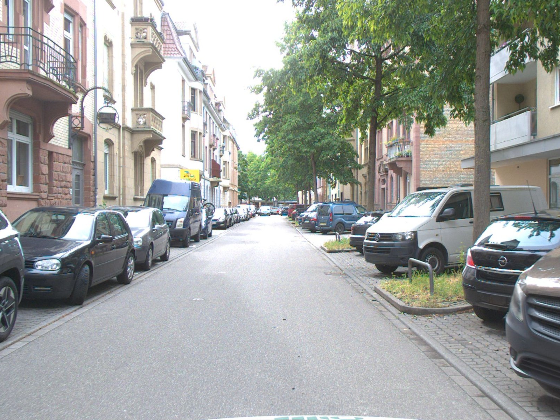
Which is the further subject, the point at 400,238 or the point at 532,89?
the point at 532,89

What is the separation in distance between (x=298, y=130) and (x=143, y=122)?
75.1 ft

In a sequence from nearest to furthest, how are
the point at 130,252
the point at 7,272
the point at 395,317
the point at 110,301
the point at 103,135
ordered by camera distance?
1. the point at 7,272
2. the point at 395,317
3. the point at 110,301
4. the point at 130,252
5. the point at 103,135

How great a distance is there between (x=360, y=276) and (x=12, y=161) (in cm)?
926

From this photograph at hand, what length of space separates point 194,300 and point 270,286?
226 cm

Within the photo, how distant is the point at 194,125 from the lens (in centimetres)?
4482

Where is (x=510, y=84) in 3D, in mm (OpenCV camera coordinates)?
(9818, -5114, 23921)

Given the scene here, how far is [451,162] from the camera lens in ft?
110

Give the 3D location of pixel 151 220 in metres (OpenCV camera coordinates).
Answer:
(-3.28, 0.25, 14.45)

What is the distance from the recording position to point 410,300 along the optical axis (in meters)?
8.74

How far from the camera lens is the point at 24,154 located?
51.4 ft

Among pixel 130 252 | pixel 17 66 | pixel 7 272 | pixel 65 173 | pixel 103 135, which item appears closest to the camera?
pixel 7 272

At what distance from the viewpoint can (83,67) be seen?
1942 cm

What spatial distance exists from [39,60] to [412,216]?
10517 millimetres

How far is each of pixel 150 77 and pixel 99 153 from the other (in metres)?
9.17

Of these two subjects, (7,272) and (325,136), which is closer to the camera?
(7,272)

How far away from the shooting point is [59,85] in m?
14.4

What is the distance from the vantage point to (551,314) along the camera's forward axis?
427 cm

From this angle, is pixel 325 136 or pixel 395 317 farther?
pixel 325 136

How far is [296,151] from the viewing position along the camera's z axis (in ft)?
175

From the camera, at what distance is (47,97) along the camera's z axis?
1527 centimetres

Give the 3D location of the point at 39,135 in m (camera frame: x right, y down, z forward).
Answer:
(-6.64, -1.94, 15.68)

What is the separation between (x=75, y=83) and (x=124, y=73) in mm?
8272
